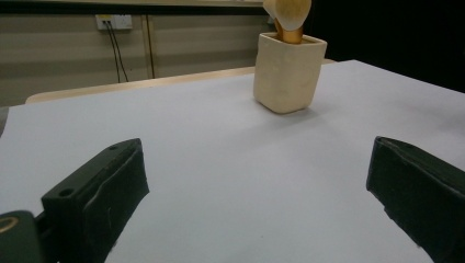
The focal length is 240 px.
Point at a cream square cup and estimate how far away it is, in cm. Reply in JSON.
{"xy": [287, 66], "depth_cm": 33.0}
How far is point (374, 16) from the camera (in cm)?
98.3
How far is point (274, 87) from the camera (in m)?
0.353
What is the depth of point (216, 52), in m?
1.691
